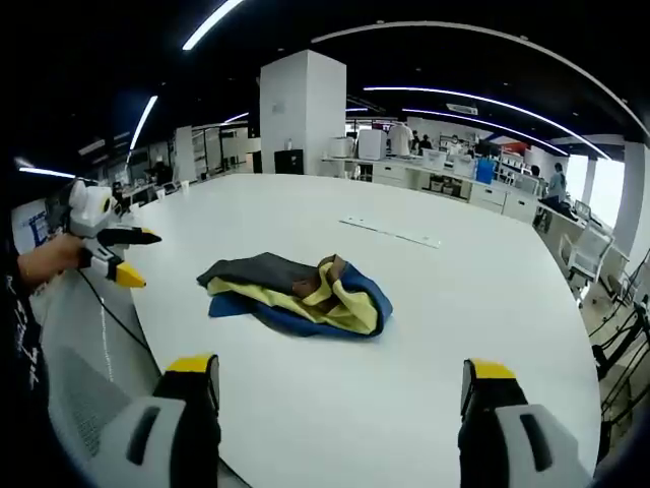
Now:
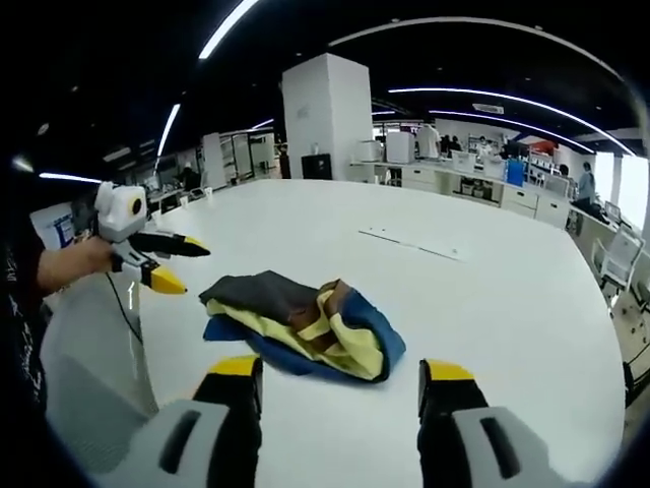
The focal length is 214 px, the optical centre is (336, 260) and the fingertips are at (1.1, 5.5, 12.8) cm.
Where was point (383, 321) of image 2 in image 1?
[375, 287]
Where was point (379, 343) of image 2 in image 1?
[373, 302]
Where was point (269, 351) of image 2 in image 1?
[277, 318]
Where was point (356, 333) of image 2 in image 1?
[355, 296]
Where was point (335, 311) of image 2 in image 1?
[336, 278]
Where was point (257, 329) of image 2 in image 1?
[264, 301]
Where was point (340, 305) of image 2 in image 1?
[340, 274]
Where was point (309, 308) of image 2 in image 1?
[309, 280]
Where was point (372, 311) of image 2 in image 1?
[365, 279]
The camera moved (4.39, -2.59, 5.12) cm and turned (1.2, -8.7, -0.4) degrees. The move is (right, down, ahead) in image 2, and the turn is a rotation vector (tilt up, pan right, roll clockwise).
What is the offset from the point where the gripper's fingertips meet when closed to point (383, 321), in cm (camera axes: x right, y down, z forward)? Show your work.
Match in image 1: (375, 287)
Lens distortion: too large to triangulate
Depth: about 22.9 cm
Right of the camera: about 5.3 cm
Down from the camera: about 6.9 cm
From the fingertips = (right, down, depth) - fingertips = (5.3, 6.9, 22.9) - (1.1, 5.5, 12.8) = (4.2, 1.4, 10.1) cm
Between the fingers? no
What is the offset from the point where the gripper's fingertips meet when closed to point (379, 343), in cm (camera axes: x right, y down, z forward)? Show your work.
Match in image 1: (373, 302)
Lens distortion: too large to triangulate
Depth: about 21.2 cm
Right of the camera: about 4.6 cm
Down from the camera: about 8.8 cm
From the fingertips = (right, down, depth) - fingertips = (4.6, 8.8, 21.2) - (1.1, 5.5, 12.8) = (3.5, 3.3, 8.4) cm
Between the fingers? no
